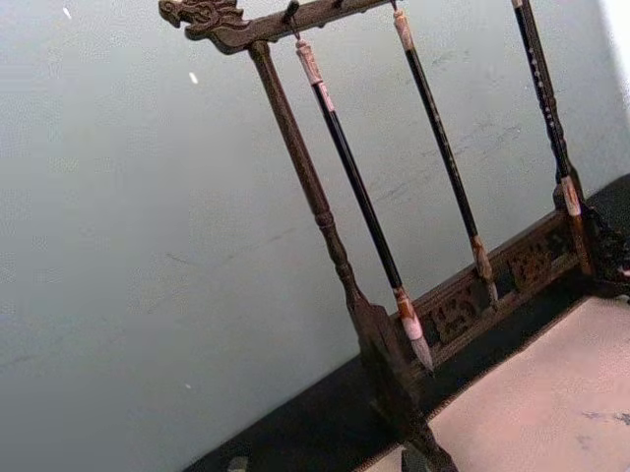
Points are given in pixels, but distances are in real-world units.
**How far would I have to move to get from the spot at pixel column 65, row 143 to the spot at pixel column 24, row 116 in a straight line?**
3.5cm

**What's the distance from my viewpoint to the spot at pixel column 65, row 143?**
33.5cm

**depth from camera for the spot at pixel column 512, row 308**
30.1cm

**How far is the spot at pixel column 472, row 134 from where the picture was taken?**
48.7cm

